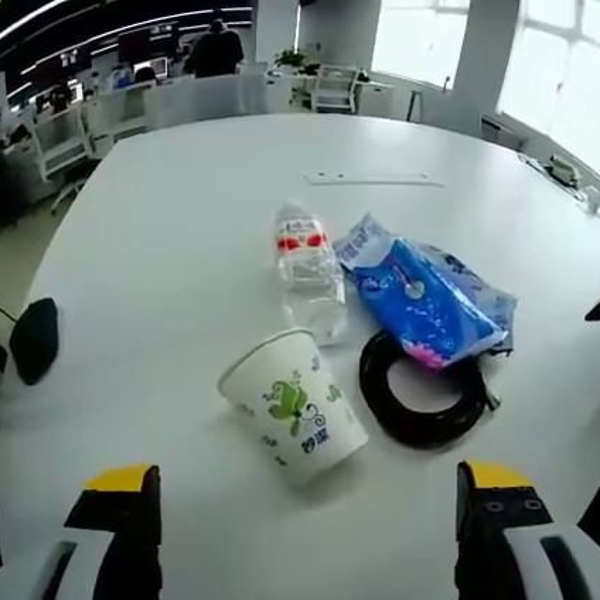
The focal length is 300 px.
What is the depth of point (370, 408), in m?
0.217
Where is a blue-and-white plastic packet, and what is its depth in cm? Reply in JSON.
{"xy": [418, 304], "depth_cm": 24.6}
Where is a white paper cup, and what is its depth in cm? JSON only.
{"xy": [282, 388], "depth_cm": 16.1}
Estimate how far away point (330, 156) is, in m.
0.536
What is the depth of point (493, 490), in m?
0.068
